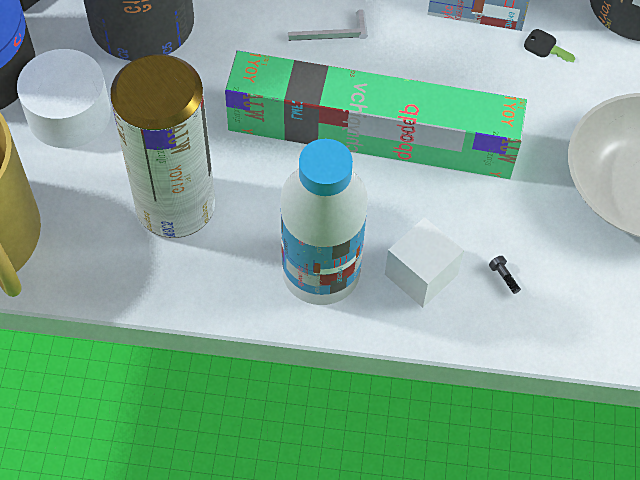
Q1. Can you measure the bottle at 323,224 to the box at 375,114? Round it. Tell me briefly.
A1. About 13 cm apart.

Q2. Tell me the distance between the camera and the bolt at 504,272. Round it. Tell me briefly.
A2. Looks like 78 cm.

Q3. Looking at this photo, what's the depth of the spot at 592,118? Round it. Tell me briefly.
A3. Estimated at 81 cm.

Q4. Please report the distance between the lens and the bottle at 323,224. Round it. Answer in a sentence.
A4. That's 69 cm.

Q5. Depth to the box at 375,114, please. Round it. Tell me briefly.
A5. Depth: 79 cm.

